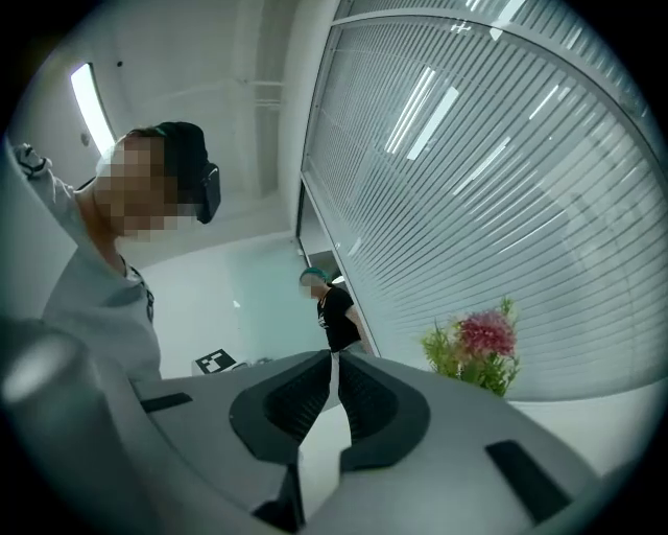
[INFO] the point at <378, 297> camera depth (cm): 71
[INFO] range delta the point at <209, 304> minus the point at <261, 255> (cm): -40
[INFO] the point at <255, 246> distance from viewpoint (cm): 189
